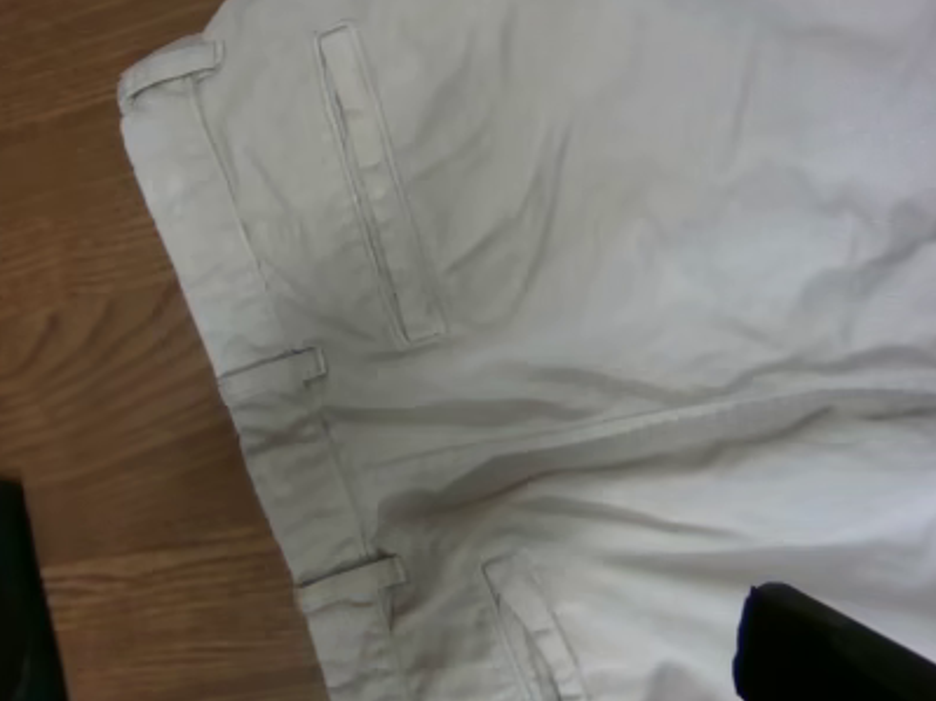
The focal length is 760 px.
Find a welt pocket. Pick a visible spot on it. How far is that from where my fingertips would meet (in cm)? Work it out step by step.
Where the fingertips would meet: pixel (373, 611), depth ≈ 9.5 cm
Welt pocket: pixel (395, 249), depth ≈ 34.9 cm
Ahead = object depth − fingertip depth = 34.9 − 9.5 = 25.4 cm
Right of the fingertips ≈ 0.8 cm
Down from the fingertips ≈ -7.6 cm
Straight-line distance = √(ahead² + right² + down²) = √(25.4² + 0.8² + (-7.6)²) = 26.5 cm
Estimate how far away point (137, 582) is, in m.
0.38
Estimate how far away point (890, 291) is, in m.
0.33
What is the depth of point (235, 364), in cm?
36.1
